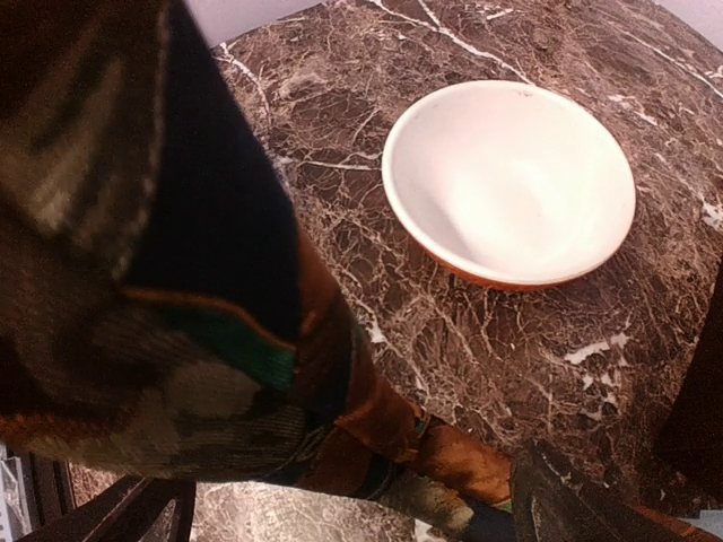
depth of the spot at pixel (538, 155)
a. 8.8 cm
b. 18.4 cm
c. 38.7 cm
b.
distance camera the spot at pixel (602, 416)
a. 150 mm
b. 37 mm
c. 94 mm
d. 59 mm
a.
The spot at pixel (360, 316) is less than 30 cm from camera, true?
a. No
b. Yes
b.
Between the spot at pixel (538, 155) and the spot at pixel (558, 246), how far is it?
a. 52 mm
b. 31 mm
a.
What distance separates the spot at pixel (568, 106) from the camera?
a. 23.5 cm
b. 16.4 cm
b.
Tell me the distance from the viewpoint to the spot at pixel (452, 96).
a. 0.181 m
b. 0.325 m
a.
